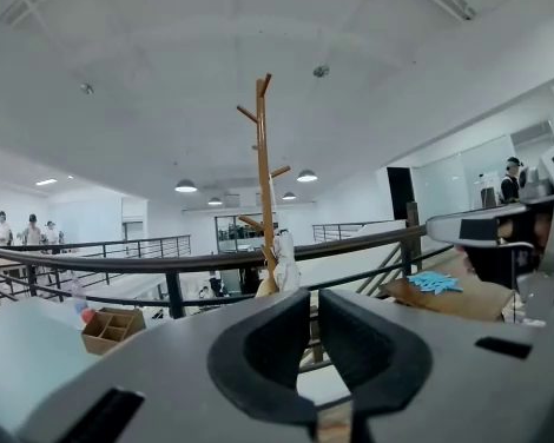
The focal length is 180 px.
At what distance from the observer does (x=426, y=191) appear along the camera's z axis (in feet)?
13.320

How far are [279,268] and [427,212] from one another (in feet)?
18.372

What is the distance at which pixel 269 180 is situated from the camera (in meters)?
0.613

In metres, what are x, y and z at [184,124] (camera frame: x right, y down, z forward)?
(-2.170, -2.120, 3.584)

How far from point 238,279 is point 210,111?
7146 mm

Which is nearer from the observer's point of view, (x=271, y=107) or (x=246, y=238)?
(x=271, y=107)

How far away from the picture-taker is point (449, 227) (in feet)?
0.385

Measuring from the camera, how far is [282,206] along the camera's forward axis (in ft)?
23.644

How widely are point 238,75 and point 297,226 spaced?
223.56 inches

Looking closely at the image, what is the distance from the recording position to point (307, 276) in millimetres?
2420

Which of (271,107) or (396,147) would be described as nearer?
(396,147)

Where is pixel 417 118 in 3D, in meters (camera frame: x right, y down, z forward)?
(2.438, -1.818, 2.213)

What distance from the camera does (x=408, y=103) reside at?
7.410 ft

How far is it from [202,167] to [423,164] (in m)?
6.941

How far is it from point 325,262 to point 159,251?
6.010 meters

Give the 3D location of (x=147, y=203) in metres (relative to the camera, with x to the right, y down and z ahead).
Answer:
(-4.521, -0.538, 5.745)

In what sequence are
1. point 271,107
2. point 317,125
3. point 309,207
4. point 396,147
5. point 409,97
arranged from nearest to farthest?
point 409,97 → point 396,147 → point 271,107 → point 317,125 → point 309,207

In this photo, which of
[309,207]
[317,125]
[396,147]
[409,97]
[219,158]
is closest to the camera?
[409,97]

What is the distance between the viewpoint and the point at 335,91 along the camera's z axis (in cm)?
286.7

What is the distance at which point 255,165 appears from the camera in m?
6.036

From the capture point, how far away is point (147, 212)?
18.712ft

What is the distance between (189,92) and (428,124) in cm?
436.3
